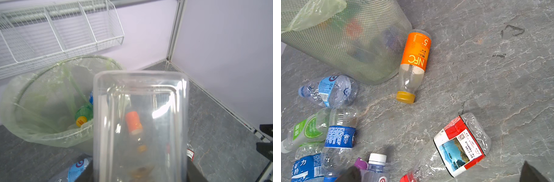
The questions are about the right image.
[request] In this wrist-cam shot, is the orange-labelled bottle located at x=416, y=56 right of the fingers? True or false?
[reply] false
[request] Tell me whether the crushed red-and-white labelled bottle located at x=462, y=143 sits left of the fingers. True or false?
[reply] false
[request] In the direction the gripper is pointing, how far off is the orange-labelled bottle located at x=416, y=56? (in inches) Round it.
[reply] 13 inches
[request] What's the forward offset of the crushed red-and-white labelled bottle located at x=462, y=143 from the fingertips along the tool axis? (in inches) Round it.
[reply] 7 inches
